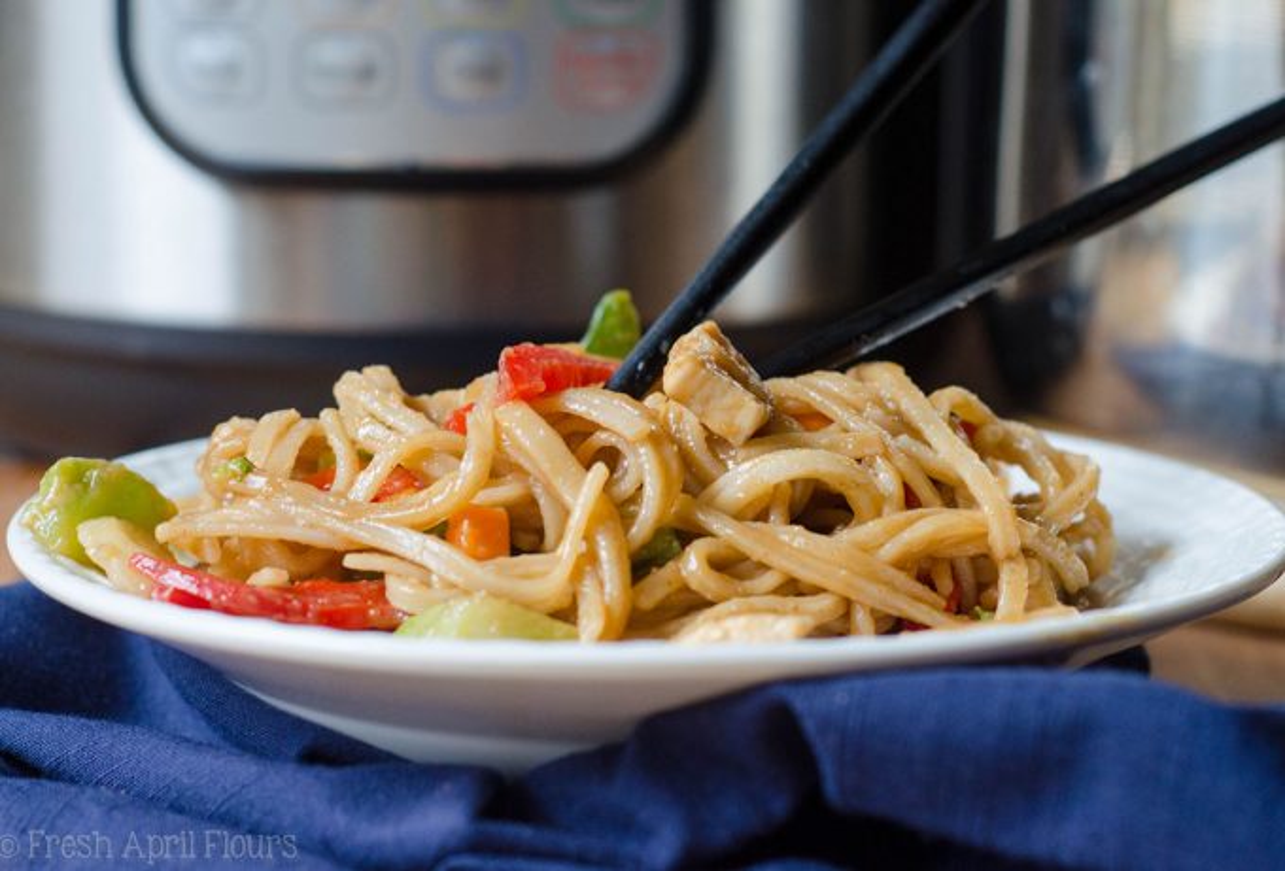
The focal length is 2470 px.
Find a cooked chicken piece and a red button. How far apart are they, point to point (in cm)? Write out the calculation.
Cooked chicken piece: pixel (717, 384), depth ≈ 36.4 cm
Red button: pixel (605, 68), depth ≈ 52.2 cm
Gap in the image plane ≈ 7.3 cm
Depth gap = 52.2 - 36.4 = 15.8 cm
Distance = √(gap in the image plane² + depth gap²) = √(7.3² + 15.8²) = 17.4 cm
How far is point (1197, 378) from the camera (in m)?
0.534
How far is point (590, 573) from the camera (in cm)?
35.0
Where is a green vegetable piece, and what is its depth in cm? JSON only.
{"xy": [486, 622], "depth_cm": 33.3}
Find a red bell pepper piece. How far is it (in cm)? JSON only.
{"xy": [273, 599], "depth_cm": 34.8}
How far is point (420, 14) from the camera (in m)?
0.515
